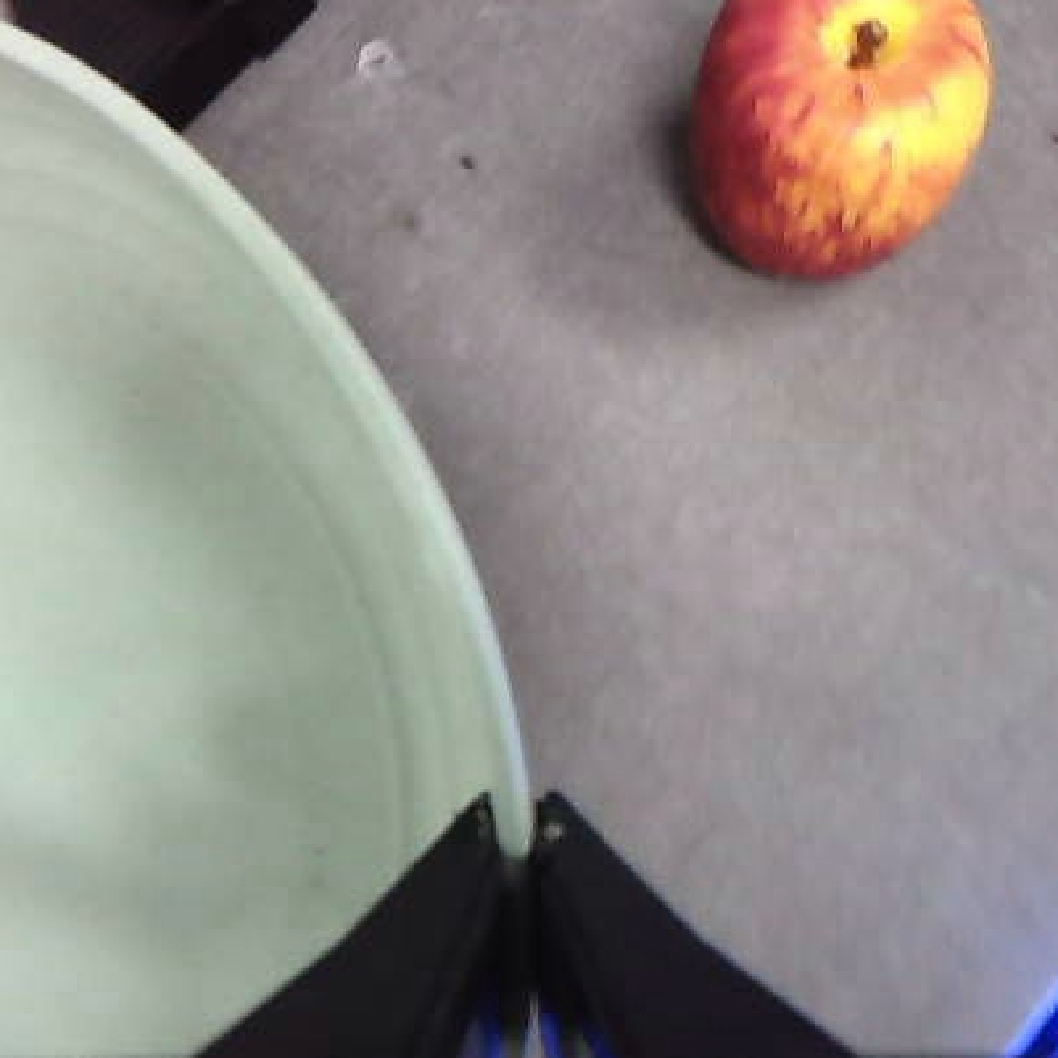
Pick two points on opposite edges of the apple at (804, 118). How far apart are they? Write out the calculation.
Physical size ≈ 7.2 cm
Endpoints: (689, 118), (988, 118)
Apparent size = 988 − 689 = 299 px
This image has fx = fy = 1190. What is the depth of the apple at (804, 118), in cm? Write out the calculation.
Depth = focal length × physical size ÷ apparent size = 1190 × 7.2 ÷ 299 = 28.7 cm
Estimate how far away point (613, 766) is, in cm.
30.3
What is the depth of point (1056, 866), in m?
0.289
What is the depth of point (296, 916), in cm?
16.6
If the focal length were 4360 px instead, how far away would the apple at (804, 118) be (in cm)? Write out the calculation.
Depth = focal length × physical size ÷ apparent size = 4360 × 7.2 ÷ 299 = 105.0 cm
